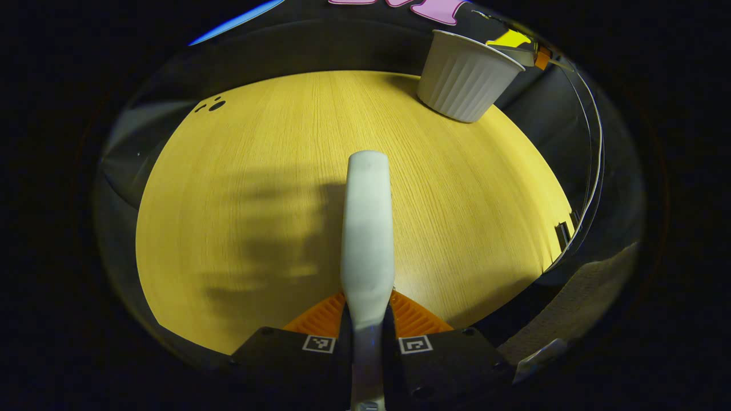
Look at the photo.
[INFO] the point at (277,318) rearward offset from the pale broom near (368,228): 3.0 centimeters
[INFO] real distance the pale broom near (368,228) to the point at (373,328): 7.8 centimeters
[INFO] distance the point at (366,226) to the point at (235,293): 18.1 centimeters
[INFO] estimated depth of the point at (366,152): 14.6 centimeters
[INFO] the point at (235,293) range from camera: 14.8 centimeters
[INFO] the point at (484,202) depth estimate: 24.1 centimeters
